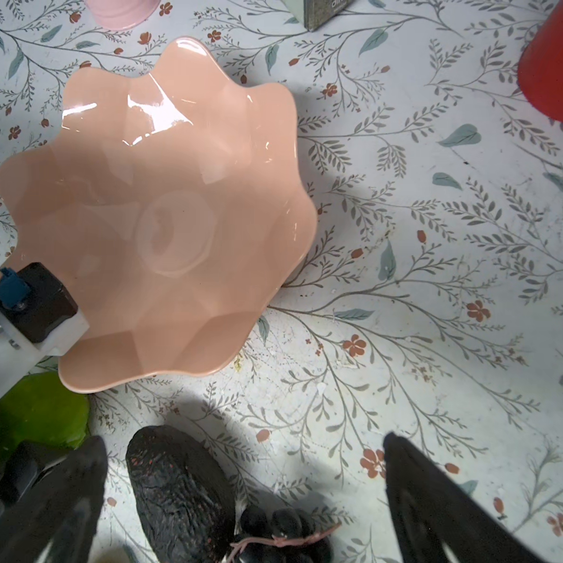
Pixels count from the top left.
Query: Which half of the photo would you search to find the part of the pink bowl at (162, 208), left or right?
Result: left
Query: Scanning the gripper left-to-right across the camera view, does it line up with the dark wrinkled avocado after or before crossing where it is now?
Result: before
Query: When adding a border on one side to centre the dark wrinkled avocado, which side gets the border, left or right?
Result: left
